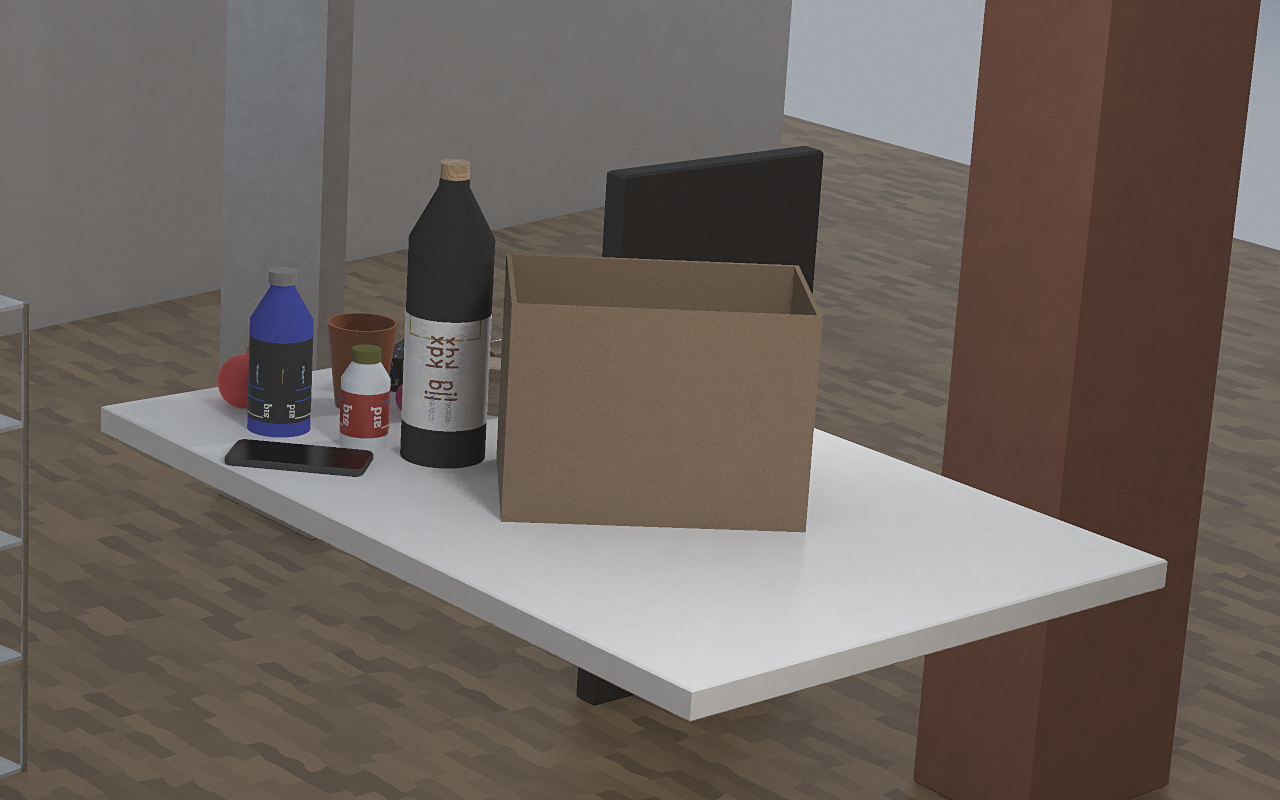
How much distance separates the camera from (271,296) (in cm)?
322.1

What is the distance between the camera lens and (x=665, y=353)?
299.1 cm

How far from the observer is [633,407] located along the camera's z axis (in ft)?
9.856

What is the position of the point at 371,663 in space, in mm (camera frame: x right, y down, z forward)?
(-422, 414, 4873)

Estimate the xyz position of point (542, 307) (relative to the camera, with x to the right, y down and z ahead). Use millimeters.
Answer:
(-93, -89, 2969)

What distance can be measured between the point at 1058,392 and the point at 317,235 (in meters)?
1.541

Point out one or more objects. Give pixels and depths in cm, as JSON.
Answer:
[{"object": "phone", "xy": [299, 457], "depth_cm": 315.8}]

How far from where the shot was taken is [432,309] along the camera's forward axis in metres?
3.132

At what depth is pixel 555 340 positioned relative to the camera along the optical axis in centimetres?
297.9

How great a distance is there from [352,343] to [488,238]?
0.844 ft

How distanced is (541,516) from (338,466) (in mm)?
239

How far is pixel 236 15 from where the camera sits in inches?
210.29

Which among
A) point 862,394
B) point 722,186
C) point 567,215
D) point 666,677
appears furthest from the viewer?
point 567,215

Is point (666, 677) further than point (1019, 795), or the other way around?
point (1019, 795)

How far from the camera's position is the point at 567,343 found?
2.981m

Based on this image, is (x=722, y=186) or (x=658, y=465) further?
(x=722, y=186)

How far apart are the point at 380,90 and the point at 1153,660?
326.0cm

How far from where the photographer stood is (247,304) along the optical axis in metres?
5.446
